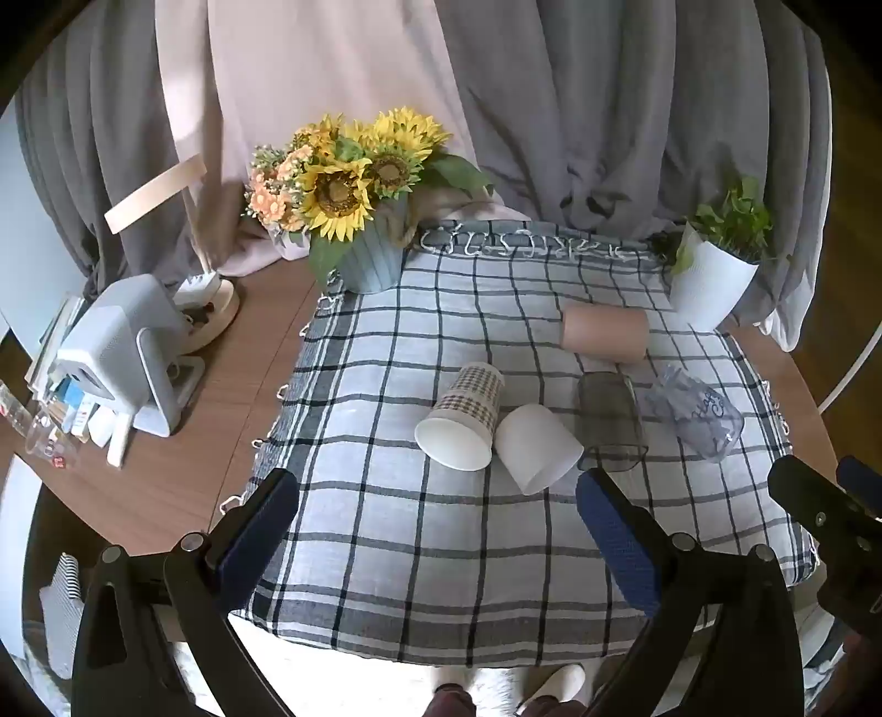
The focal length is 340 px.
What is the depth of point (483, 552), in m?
0.27
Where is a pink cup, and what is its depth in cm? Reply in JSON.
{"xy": [604, 334], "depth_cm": 37.1}
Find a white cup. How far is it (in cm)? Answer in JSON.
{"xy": [538, 447], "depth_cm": 27.2}
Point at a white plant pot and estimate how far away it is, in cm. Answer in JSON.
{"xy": [709, 287], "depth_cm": 38.3}
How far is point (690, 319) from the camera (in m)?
0.45
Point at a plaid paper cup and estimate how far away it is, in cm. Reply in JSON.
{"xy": [466, 411], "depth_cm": 29.5}
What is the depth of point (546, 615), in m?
0.23
